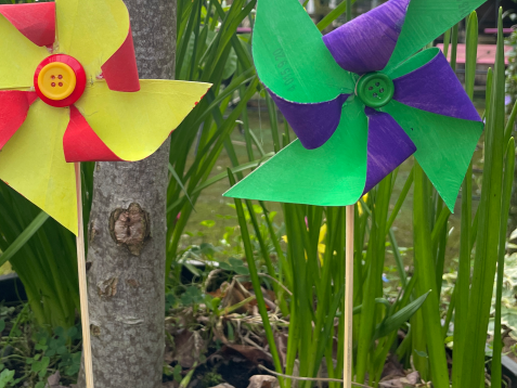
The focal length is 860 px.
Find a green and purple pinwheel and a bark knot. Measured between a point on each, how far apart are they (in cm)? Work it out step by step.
Green and purple pinwheel: pixel (364, 93), depth ≈ 50.1 cm
Bark knot: pixel (130, 228), depth ≈ 59.3 cm
Offset in the image plane ≈ 16.7 cm
Depth offset = 59.3 - 50.1 = 9.2 cm
Distance = sqrt(offset in the image plane^2 + depth offset^2) = sqrt(16.7^2 + 9.2^2) = 19.1 cm
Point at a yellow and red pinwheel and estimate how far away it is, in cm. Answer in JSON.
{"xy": [60, 86], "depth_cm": 49.6}
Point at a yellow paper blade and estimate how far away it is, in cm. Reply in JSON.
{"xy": [85, 10], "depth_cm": 49.0}
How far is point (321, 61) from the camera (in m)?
0.499
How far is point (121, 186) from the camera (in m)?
0.593
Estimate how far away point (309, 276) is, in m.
0.685
